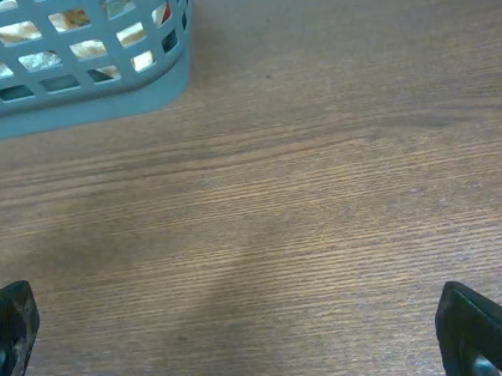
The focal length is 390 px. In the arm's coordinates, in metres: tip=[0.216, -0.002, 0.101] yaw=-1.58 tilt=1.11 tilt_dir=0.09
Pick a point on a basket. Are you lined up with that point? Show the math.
Basket: pixel (31, 42)
Where the gripper would land if it went straight down: below the picture
Offset right in the picture ≈ -0.147 m
Offset up in the picture ≈ 0.186 m
Picture right, in the arm's axes = (cos(yaw), sin(yaw)) = (cos(-1.58), sin(-1.58)) = (-0.009, -1.000)
Picture up, in the arm's axes = (-sin(yaw), cos(yaw)) = (1.000, -0.009)
Move = offset right · picture right + offset up · picture up = -0.147 · (-0.009, -1.000) + 0.186 · (1.000, -0.009) = (0.187, 0.145) m
Target = tip + move = (0.216, -0.002) + (0.187, 0.145) = (0.403, 0.143) m
Distance to move = √(0.187² + 0.145²) = 0.237 m
Lined up (within 0.02 m)? 0.237 ≥ 0.02, so no
